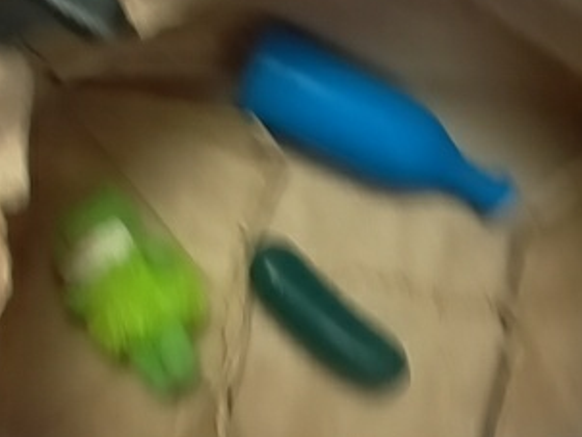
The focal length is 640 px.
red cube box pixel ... red cube box not visible
lime-green plush toy pixel ... x=132, y=289
lens-to-pixel x=307, y=166 distance (cm) ... 27
the plastic pickle camera distance (cm) ... 24
the blue bottle at x=367, y=124 depth (cm) ... 24
depth of pixel x=463, y=362 (cm) ... 26
